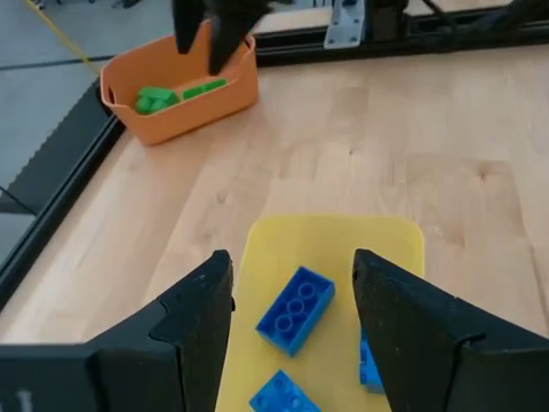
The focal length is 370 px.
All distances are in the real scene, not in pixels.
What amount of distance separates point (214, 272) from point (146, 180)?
39.9 cm

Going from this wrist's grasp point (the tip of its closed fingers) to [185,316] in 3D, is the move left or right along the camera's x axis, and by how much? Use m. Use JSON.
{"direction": "left", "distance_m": 0.022}

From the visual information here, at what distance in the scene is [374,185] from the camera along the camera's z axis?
1.236 ft

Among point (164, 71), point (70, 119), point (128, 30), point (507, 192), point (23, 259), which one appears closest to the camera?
point (507, 192)

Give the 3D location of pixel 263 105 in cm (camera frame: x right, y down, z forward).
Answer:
(-1.5, -13.6, 50.6)

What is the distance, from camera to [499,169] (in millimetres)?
356

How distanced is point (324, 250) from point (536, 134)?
252 mm

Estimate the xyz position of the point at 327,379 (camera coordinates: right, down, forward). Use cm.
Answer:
(3.8, 12.6, 26.8)

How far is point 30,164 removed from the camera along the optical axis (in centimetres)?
213.1

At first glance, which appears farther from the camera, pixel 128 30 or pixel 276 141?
pixel 128 30

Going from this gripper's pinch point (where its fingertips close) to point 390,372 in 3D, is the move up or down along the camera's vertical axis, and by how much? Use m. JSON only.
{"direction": "down", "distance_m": 0.018}

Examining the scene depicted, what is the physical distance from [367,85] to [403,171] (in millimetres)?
160

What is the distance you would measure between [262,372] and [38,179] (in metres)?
2.19

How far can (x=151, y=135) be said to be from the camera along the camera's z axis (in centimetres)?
47.9

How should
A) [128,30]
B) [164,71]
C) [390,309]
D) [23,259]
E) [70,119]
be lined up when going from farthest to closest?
[128,30] → [70,119] → [164,71] → [23,259] → [390,309]

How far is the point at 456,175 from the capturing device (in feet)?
1.19

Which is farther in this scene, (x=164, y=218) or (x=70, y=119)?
(x=70, y=119)

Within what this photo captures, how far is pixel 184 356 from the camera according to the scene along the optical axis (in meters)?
0.06

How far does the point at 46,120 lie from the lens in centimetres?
245.5

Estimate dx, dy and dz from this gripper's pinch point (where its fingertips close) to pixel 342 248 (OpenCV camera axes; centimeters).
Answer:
(4.9, 1.5, 19.3)

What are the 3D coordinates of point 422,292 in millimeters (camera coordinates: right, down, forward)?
(31, 18, 78)

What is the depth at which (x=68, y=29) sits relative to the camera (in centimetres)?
352.1

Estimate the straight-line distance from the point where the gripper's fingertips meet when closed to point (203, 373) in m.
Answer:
0.04

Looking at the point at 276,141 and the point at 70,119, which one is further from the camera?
the point at 70,119

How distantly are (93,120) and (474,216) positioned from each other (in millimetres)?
2431

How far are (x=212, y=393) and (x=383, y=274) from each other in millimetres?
47

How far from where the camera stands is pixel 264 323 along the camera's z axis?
0.929 ft
